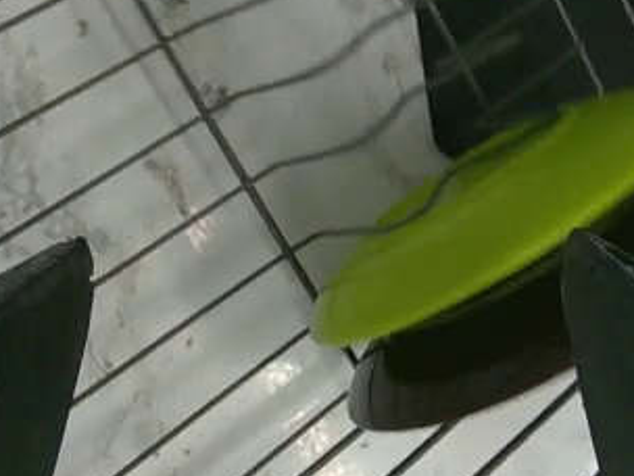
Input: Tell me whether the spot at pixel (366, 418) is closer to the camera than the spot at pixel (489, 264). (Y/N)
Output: N.
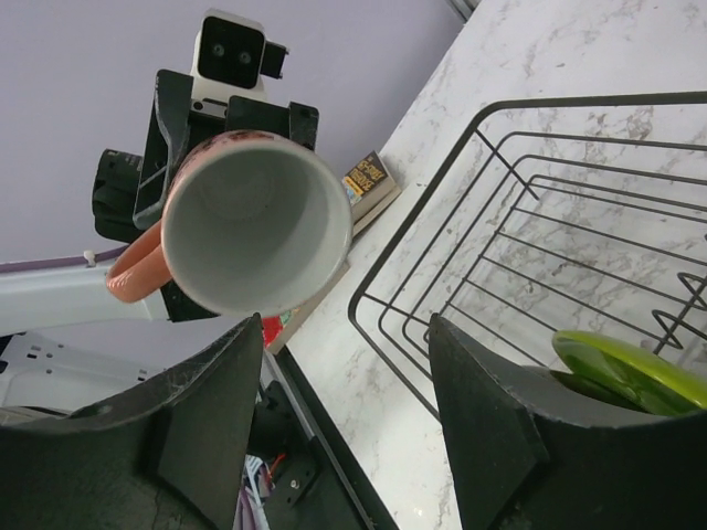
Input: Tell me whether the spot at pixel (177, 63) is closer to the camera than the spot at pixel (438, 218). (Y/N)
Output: N.
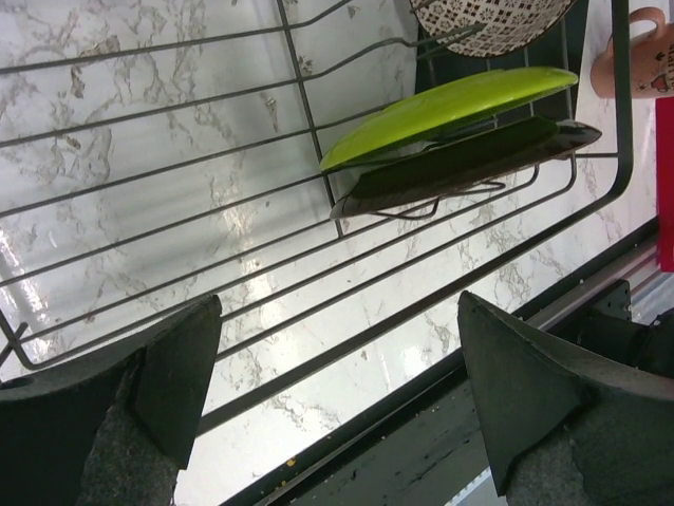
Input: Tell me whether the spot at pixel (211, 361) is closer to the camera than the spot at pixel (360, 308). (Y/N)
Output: Y.
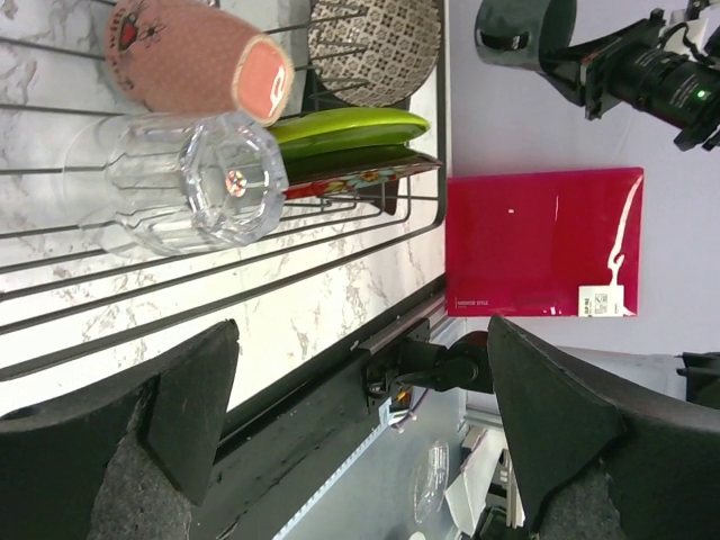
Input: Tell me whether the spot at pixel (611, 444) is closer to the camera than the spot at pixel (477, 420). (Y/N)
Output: Y.
